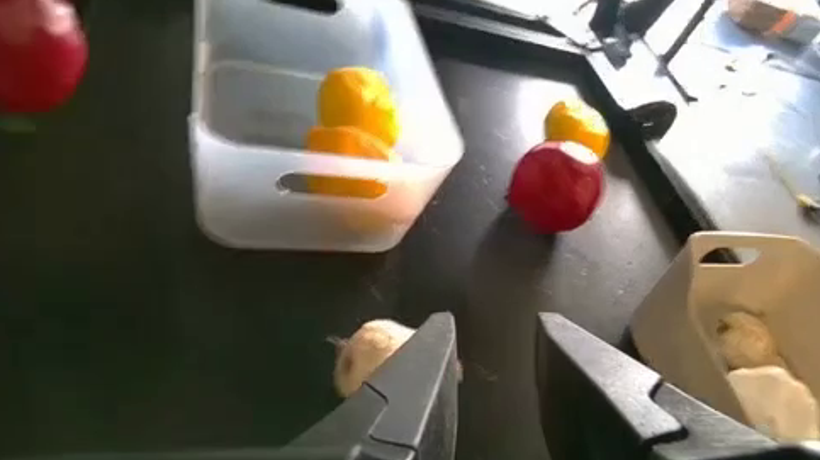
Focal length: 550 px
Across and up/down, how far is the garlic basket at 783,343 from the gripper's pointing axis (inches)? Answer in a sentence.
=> Shift 9.3 inches to the right and 6.3 inches down.
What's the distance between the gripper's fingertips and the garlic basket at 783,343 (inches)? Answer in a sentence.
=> The gap is 15.4 inches.
